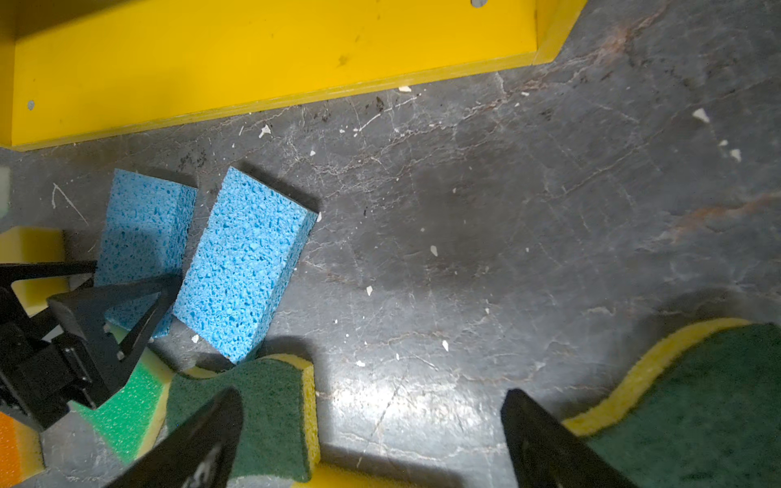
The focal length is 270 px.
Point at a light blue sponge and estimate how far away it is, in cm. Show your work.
Pixel: (253, 239)
Edge pixels: (208, 341), (273, 190)
Apparent span = sqrt((273 - 208)**2 + (341 - 190)**2) = 164 px
Real span ~ 11.9 cm
Depth = focal length * real span / apparent span = 270 * 11.9 / 164 = 19.6 cm
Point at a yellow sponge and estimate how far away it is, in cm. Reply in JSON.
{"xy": [334, 473], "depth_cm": 18.4}
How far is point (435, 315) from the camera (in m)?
0.177
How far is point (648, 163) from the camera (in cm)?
14.9
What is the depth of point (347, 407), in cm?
19.1
